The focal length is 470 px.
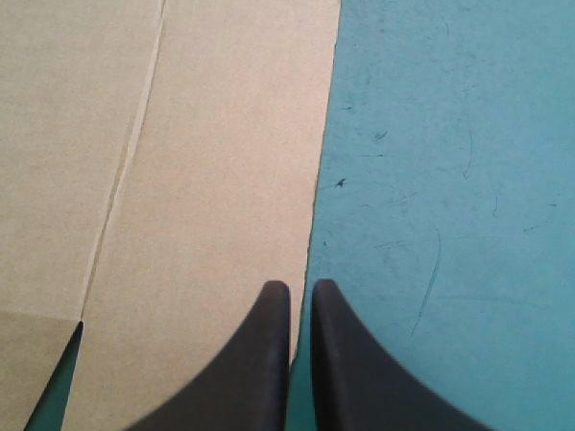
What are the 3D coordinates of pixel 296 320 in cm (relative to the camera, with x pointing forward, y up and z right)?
(22.6, -4.9, 0.4)

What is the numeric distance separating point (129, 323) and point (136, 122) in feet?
0.341

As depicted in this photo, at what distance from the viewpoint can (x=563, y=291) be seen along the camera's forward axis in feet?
0.722

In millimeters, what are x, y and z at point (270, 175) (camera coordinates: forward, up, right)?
(242, 21, -9)

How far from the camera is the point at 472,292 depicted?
0.222m

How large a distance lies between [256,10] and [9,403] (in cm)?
23.3

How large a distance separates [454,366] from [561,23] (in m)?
0.189

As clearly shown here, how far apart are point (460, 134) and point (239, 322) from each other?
14.4 cm

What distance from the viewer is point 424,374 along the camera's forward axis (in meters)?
0.215

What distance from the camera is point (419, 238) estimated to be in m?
0.230

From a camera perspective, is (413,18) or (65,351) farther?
(413,18)

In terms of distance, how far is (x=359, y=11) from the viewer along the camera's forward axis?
0.856 feet

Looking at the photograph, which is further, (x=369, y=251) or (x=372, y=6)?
(x=372, y=6)

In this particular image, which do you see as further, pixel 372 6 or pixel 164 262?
pixel 372 6

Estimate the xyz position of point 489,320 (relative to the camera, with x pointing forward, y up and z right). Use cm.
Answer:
(21.9, -4.7, 9.1)

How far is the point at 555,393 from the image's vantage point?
0.691 feet

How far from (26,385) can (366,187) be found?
7.24 inches

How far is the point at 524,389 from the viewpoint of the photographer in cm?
21.2

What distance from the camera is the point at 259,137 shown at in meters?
0.247

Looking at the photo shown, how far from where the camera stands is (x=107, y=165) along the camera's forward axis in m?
0.248

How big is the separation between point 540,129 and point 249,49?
0.158m
